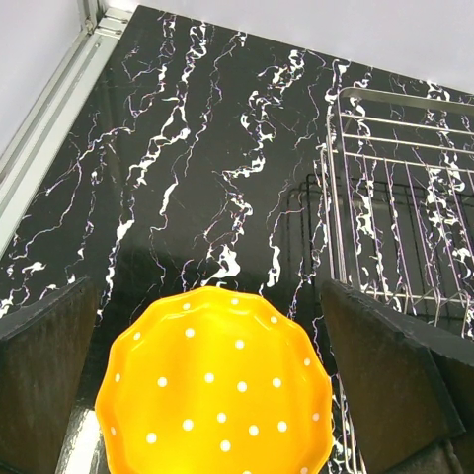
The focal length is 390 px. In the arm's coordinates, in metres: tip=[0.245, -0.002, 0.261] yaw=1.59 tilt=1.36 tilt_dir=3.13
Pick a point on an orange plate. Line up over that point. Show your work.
Orange plate: at (216, 387)
Where the gripper would land: (182, 376)
Error right in the picture: about 0.030 m
Error up in the picture: about -0.009 m
Picture right, in the arm's axes = (cos(yaw), sin(yaw)) = (cos(1.59), sin(1.59)) = (-0.019, 1.000)
Picture up, in the arm's axes = (-sin(yaw), cos(yaw)) = (-1.000, -0.019)
Move = error right * picture right + error up * picture up = 0.030 * (-0.019, 1.000) + (-0.009) * (-1.000, -0.019) = (0.008, 0.030) m
Target = tip + move = (0.245, -0.002) + (0.008, 0.030) = (0.253, 0.028) m
Distance to move = sqrt(0.008^2 + 0.030^2) = 0.031 m
Lined up to begin with (within 0.02 m)? 0.031 >= 0.02, so no
